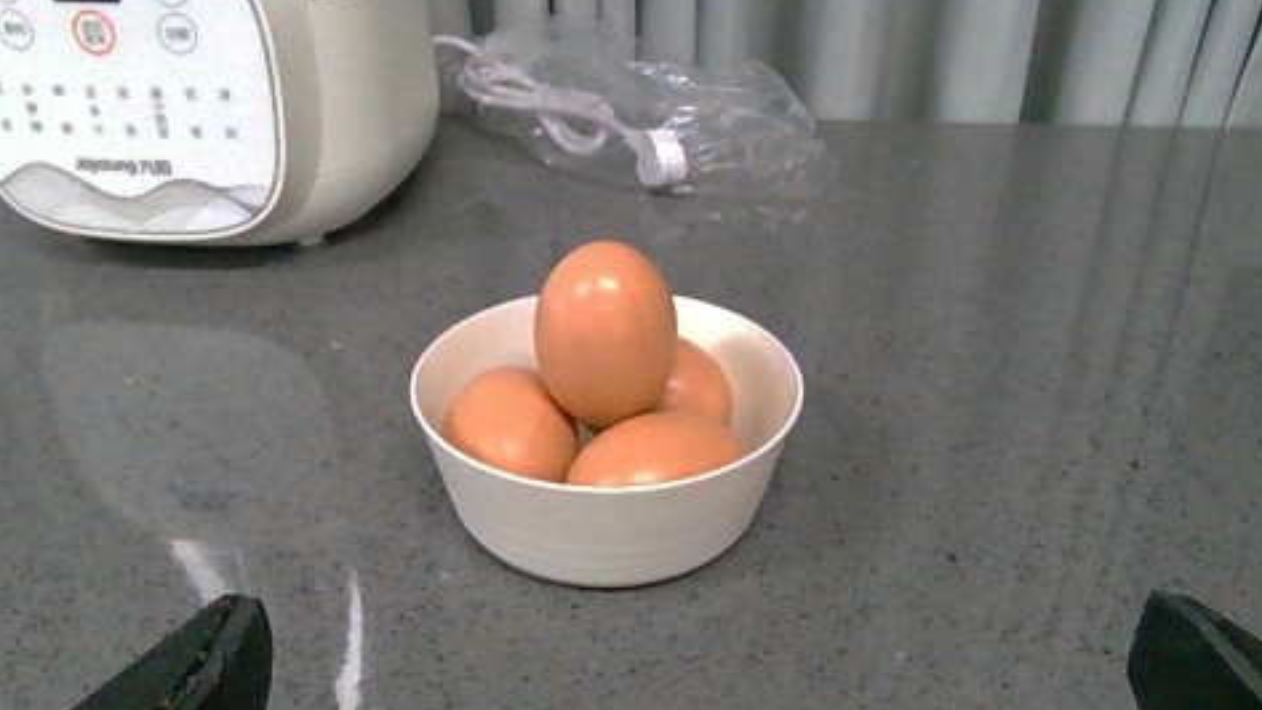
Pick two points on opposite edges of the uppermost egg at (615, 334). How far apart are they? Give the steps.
Real span ≈ 4.2 cm
Opposite edges: (534, 334), (676, 334)
Span in the image = 676 - 534 = 142 px
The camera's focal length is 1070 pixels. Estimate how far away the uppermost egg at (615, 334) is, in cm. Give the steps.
Depth = focal length × real span / span in the image = 1070 × 4.2 / 142 = 31.6 cm
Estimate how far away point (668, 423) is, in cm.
31.1
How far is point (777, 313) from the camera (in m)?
0.472
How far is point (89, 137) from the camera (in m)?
0.465
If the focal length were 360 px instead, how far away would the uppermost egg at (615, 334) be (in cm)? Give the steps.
Depth = focal length × real span / span in the image = 360 × 4.2 / 142 = 10.6 cm
